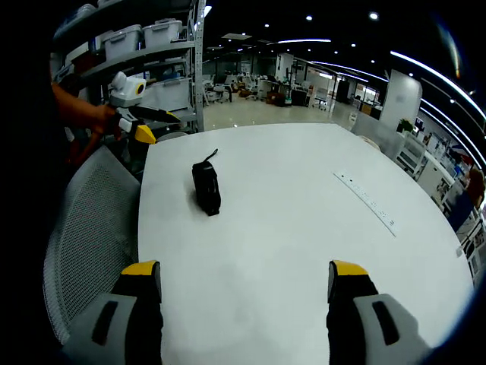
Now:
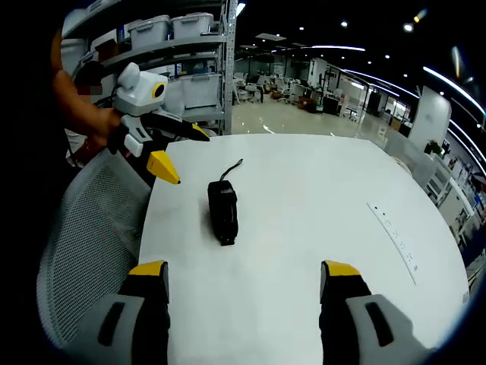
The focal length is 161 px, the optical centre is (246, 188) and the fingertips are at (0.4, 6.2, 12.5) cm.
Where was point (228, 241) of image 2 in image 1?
[213, 211]
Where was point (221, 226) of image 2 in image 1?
[205, 196]
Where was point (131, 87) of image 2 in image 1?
[121, 88]
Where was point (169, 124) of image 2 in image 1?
[150, 113]
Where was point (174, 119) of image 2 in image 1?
[153, 109]
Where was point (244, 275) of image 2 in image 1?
[232, 248]
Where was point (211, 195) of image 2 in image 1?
[195, 173]
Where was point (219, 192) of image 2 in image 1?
[201, 170]
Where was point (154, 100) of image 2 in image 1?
[137, 96]
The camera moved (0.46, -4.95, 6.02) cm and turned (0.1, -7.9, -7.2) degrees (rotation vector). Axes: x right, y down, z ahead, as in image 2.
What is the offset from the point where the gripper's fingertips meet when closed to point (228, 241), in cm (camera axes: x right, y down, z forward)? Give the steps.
In image 1: (213, 211)
Lens distortion: small
Without the rotation = (213, 211) rotated by (-0.1, 7.9, 7.2) degrees = (233, 208)
Shift in y = 208 - 241 = -33 px
Pixels from centre = 208 - 188 = 20 px
Depth = (focal length · move down - pixels from centre · move ahead) / shift = (161 · (-4.95) - 20 · 6.02) / (-33) = (-796.95 - 120.4) / (-33) = -917.35 / (-33) = 27.8 cm
Right of the camera ≈ -3.2 cm
Down from the camera ≈ 9.5 cm
From the fingertips = (right, down, depth) - fingertips = (-3.2, 9.5, 27.8) - (0.4, 6.2, 12.5) = (-3.6, 3.3, 15.3) cm
Between the fingers? no
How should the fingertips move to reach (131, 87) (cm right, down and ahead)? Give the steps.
In image 1: (121, 88)
Lens distortion: too large to triangulate
Estimated depth ≈ 15.4 cm
Right of the camera ≈ -16.6 cm
Down from the camera ≈ -14.6 cm
From the fingertips = (right, down, depth) - fingertips = (-16.6, -14.6, 15.4) - (0.4, 6.2, 12.5) = (-17.0, -20.8, 2.9) cm
Between the fingers? no
